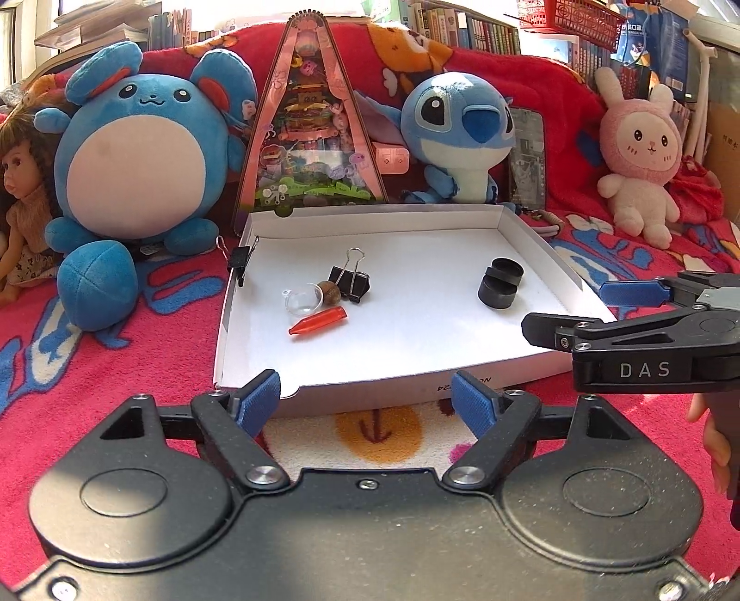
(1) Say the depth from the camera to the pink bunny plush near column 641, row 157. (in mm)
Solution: Looks like 400 millimeters.
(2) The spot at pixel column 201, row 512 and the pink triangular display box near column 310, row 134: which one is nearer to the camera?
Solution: The spot at pixel column 201, row 512 is closer.
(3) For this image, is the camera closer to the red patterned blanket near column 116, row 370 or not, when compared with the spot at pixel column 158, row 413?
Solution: no
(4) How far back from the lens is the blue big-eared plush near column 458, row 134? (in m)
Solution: I'd estimate 0.338 meters.
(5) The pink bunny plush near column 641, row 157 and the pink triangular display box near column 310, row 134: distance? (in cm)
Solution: 51.4 centimeters
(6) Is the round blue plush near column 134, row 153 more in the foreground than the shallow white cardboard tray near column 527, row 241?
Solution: yes
